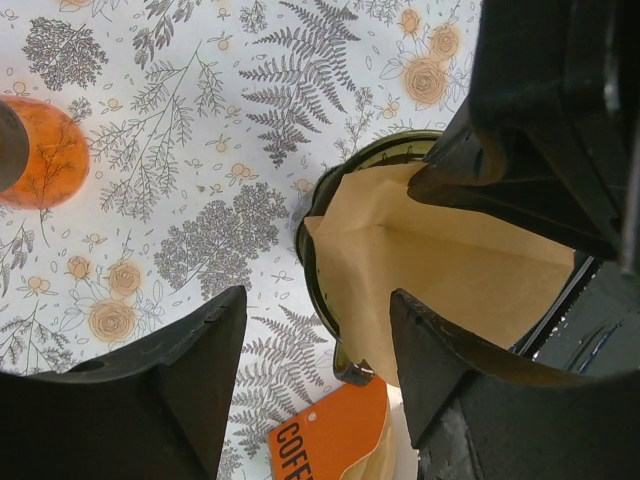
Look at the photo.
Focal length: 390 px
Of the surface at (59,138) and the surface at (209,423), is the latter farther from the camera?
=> No
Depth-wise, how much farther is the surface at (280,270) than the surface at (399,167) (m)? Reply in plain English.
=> Just about 0.221 metres.
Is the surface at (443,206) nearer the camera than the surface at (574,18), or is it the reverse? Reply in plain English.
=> It looks like the surface at (574,18) is nearer.
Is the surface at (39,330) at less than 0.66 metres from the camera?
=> Yes
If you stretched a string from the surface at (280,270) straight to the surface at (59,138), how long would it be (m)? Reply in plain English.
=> 0.216 metres or so.
